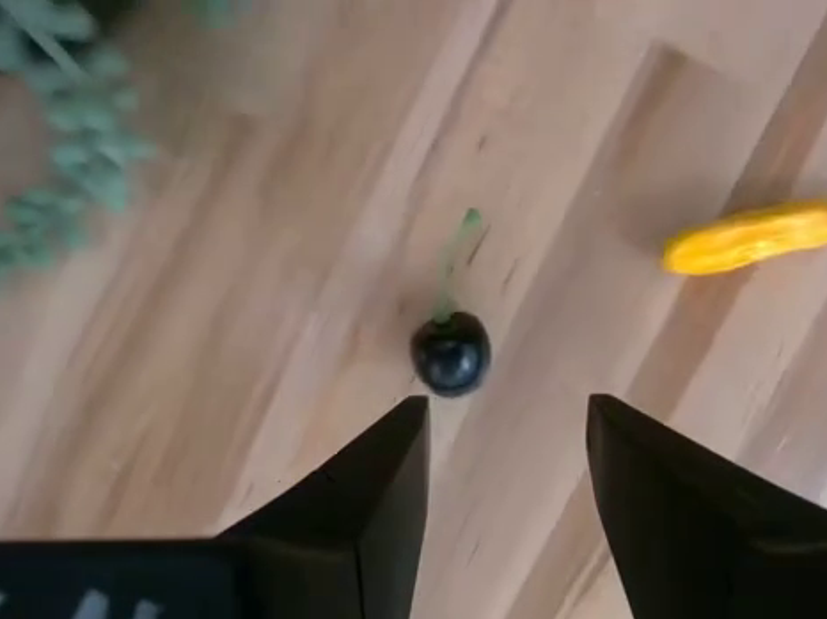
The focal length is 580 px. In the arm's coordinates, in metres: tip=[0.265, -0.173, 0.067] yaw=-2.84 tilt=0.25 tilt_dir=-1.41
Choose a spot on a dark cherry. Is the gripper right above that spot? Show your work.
Dark cherry: pixel (448, 343)
Spot straight below the gripper: (490, 361)
Gap right in the image ≈ -0.013 m
Gap up in the image ≈ 0.006 m
Image right, in the arm's axes = (cos(yaw), sin(yaw)) = (cos(-2.84), sin(-2.84)) = (-0.955, -0.297)
Image up, in the arm's axes = (-sin(yaw), cos(yaw)) = (0.297, -0.955)
Move = gap right · image right + gap up · image up = -0.013 · (-0.955, -0.297) + 0.006 · (0.297, -0.955) = (0.014, -0.002) m
Goal = tip + move = (0.265, -0.173) + (0.014, -0.002) = (0.279, -0.175) m
Distance to move = √(0.014² + (-0.002)²) = 0.014 m
Lined up (within 0.02 m)? 0.014 < 0.02, so yes
